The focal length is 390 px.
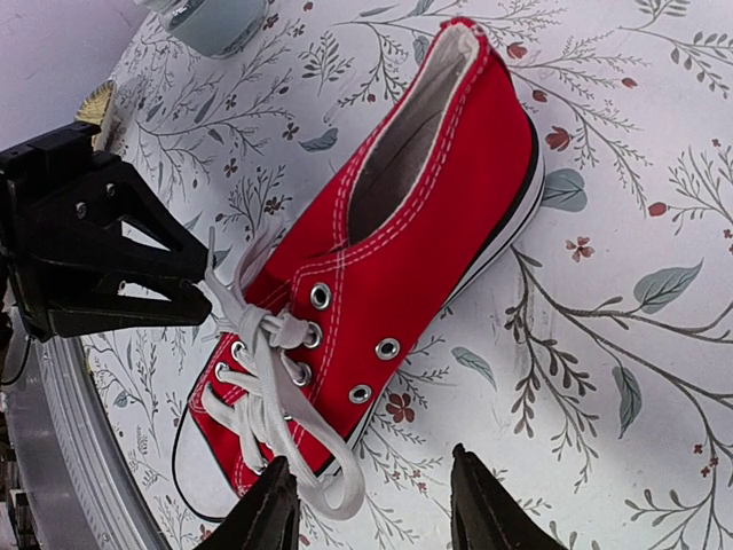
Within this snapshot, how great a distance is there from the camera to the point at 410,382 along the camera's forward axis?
166 millimetres

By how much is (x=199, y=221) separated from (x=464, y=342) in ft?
0.660

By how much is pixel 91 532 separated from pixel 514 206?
53.5 centimetres

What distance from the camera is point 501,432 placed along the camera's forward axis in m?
0.143

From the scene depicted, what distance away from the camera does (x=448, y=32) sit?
99 mm

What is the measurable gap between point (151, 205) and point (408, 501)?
0.179 meters

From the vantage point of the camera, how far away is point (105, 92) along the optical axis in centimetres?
38.8

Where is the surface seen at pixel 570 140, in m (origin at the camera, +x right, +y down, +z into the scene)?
(0.088, -0.057, 0.147)

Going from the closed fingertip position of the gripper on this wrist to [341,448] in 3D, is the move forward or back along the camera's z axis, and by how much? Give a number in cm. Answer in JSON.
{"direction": "forward", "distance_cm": 3.8}

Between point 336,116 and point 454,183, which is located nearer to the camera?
point 454,183

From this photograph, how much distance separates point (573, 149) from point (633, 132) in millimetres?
30

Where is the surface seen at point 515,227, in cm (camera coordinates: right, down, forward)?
(5.5, -1.7, 13.9)

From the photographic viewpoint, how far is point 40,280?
12.8 centimetres

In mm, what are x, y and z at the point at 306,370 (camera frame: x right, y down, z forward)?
(-22, 35, 136)

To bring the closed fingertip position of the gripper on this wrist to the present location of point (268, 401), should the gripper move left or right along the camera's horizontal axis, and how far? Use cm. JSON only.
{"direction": "left", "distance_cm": 3.5}

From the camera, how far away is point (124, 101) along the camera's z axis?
40.7 centimetres

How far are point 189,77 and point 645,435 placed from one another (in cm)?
42.7

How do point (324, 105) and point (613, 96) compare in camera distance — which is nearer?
point (613, 96)

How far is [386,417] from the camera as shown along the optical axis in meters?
0.168

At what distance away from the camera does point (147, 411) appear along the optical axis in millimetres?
264

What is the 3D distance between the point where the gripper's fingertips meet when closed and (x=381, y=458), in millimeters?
80

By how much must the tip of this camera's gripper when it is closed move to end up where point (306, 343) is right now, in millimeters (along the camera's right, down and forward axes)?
(-24, -27, 44)

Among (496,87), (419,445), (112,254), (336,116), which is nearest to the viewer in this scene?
(496,87)

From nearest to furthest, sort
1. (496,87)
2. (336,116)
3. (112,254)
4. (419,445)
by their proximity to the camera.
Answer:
(496,87), (112,254), (419,445), (336,116)

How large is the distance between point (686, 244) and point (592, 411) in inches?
2.97

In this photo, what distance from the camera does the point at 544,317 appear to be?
0.468 feet
